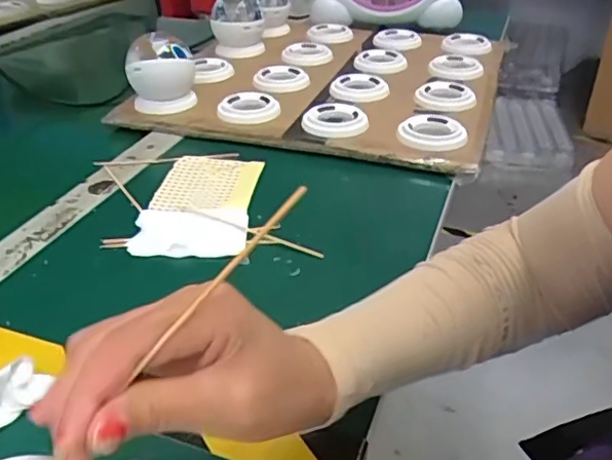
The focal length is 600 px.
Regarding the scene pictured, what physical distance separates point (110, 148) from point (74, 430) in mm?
601

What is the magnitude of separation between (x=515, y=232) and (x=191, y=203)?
29.7cm

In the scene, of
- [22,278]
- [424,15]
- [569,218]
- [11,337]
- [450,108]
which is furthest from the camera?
[424,15]

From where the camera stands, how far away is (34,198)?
3.171 feet

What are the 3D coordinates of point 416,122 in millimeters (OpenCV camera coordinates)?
(121, -117, 658)

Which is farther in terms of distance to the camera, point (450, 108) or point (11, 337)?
point (450, 108)

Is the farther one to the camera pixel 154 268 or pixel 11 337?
pixel 154 268

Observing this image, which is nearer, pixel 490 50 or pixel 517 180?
pixel 490 50

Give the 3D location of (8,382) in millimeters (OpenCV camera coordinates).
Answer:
(-172, 88, 349)

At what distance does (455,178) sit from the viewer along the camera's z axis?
597mm

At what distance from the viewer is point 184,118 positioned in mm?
705

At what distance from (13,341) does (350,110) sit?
0.429 metres

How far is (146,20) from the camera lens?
57.53 inches

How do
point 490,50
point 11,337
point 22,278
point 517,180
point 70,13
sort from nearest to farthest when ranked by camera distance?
point 11,337 < point 22,278 < point 490,50 < point 70,13 < point 517,180

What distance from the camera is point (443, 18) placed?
107.0cm

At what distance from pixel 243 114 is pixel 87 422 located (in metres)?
0.527

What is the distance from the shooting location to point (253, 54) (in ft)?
3.043

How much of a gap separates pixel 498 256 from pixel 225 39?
2.260ft

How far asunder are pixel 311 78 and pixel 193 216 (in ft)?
1.196

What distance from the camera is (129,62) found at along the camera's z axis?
0.691 meters

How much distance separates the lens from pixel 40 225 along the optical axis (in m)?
0.527

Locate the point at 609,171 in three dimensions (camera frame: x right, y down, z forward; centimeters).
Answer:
(16.4, -3.1, 32.5)

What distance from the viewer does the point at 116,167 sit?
2.052 feet
